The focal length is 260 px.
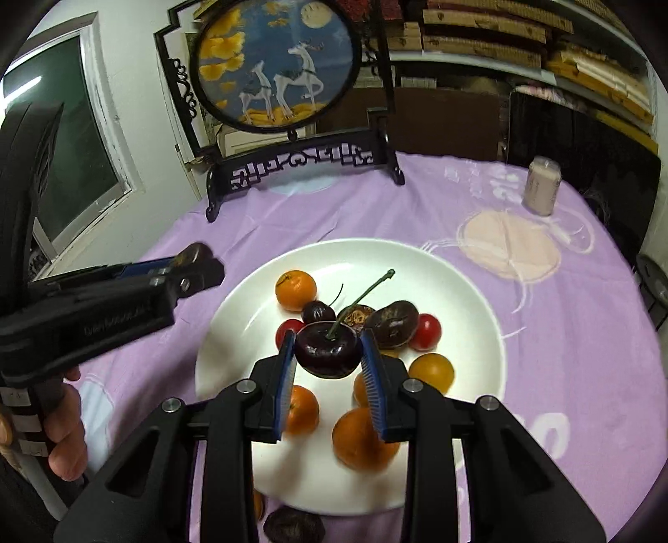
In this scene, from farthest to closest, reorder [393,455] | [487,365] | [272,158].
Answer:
[272,158] > [487,365] > [393,455]

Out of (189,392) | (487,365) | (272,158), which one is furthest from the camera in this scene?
(272,158)

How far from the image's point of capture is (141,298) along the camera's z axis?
0.07 m

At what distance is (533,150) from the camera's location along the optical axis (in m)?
0.71

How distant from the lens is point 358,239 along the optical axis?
0.914 ft

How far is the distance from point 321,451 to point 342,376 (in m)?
0.10

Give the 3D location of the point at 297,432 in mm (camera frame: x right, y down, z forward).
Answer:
(-24, 115, 157)

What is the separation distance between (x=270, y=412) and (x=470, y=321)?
191 mm

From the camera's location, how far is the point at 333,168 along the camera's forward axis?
1.650 ft

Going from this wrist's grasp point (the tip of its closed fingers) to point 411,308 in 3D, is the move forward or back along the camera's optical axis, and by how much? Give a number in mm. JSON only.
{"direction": "forward", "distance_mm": 53}

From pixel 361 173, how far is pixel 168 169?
115.7cm

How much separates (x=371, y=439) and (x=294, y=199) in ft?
1.36

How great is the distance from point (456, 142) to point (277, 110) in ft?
2.75

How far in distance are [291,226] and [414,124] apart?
2.866 ft

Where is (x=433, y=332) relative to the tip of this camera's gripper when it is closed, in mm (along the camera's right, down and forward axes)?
(79, 10, 57)

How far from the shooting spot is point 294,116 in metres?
0.41

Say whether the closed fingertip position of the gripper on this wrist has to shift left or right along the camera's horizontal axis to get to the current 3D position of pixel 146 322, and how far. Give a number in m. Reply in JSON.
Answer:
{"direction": "left", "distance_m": 0.069}

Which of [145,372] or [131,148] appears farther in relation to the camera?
[131,148]

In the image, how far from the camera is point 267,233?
38.3 centimetres

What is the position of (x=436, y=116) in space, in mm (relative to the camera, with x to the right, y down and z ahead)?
(440, -647, 858)

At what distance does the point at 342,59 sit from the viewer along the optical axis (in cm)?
33.8

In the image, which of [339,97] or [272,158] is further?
[272,158]

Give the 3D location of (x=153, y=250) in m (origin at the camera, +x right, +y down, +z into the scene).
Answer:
(-0.346, -0.043, 0.414)

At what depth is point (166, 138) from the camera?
101.3cm

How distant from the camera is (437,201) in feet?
1.27

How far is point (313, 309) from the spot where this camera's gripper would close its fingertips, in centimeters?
9.4

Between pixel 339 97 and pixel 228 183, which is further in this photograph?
pixel 228 183
